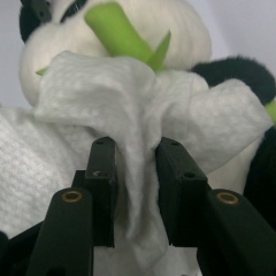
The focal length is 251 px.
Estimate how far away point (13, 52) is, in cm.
25.1
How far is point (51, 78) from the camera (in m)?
0.111
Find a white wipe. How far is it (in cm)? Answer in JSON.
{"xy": [39, 155], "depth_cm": 11.1}
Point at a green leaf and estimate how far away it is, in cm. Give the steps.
Pixel: (120, 29)
Opposite edges: (86, 13), (163, 57)
Size in pixels = √((163 − 86)² + (57 − 13)²) = 89 px
Physical size ≈ 4.4 cm
Depth = focal length × physical size ÷ size in pixels = 251 × 4.4 ÷ 89 = 12.4 cm
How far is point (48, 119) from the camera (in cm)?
11.0
